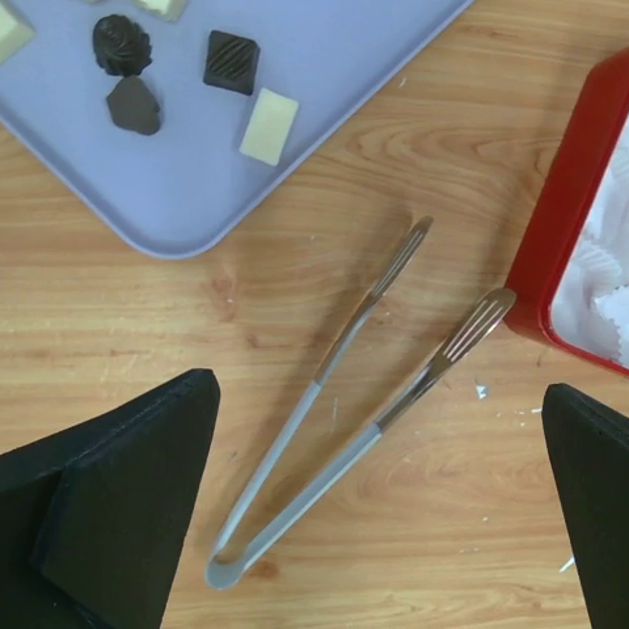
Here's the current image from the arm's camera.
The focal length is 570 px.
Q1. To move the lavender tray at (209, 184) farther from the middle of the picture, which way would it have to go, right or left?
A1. left

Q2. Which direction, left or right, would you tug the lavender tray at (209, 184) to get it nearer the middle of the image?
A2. right

